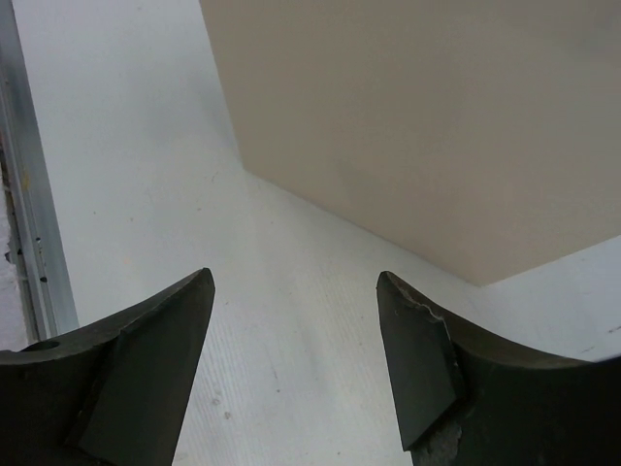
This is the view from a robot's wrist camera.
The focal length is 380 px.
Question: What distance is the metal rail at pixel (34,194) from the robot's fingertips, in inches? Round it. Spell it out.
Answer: fourteen inches

